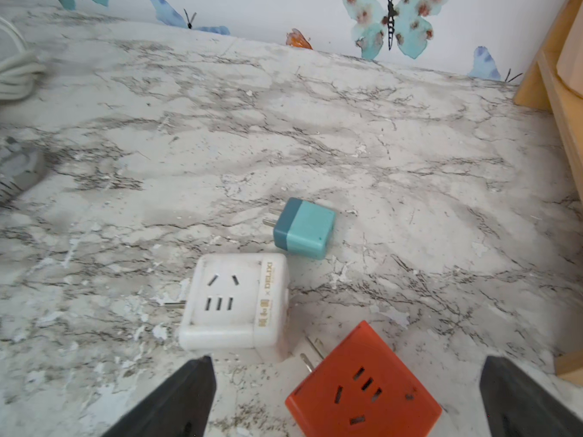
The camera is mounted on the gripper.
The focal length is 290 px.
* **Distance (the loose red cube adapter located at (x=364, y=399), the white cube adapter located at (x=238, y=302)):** 0.087 m
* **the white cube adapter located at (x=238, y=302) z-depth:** 0.183 m
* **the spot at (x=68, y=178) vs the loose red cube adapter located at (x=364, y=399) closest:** The loose red cube adapter located at (x=364, y=399)
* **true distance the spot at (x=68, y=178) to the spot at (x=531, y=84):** 0.561 m
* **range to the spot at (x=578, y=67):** 0.237 m
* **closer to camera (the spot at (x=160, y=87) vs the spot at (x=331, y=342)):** The spot at (x=331, y=342)
